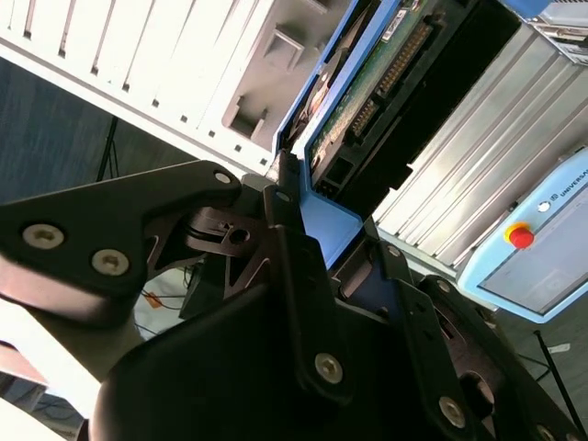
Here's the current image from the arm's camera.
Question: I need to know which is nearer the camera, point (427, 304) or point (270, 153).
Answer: point (427, 304)

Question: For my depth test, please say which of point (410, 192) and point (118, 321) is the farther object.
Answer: point (410, 192)

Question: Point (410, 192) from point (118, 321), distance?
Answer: 511 mm

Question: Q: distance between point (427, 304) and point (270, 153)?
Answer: 424 mm

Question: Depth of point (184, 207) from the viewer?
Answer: 94 mm

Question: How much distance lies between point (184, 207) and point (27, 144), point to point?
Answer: 1617 mm

